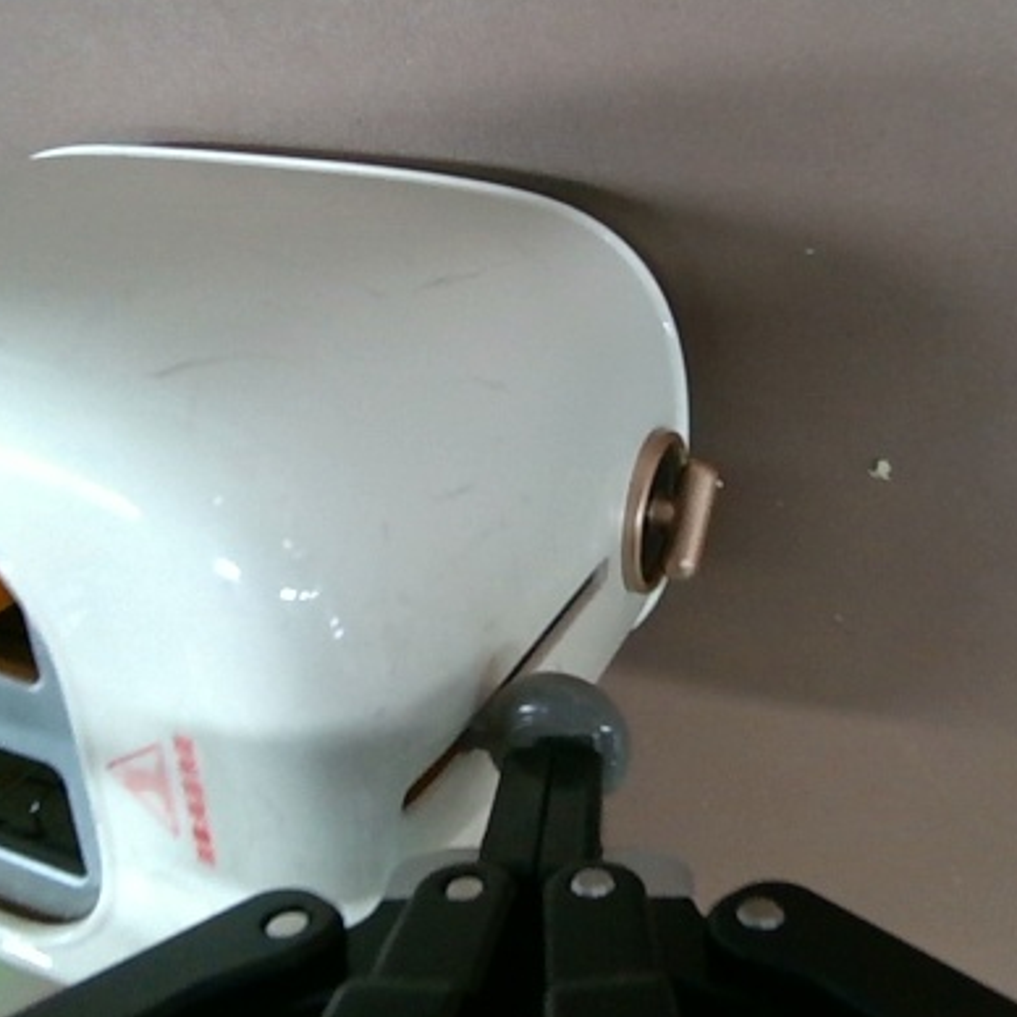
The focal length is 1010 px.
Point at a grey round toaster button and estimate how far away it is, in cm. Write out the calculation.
Pixel: (554, 722)
Edges: (483, 711), (626, 743)
Size in the image = √((626 - 483)² + (743 - 711)²) = 147 px
Actual size ≈ 2.3 cm
Depth = focal length × actual size / size in the image = 1010 × 2.3 / 147 = 15.8 cm
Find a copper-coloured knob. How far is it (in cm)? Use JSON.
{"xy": [669, 515], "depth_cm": 23.9}
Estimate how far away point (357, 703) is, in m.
0.141
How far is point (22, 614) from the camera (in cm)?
17.3
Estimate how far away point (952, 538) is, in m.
0.263
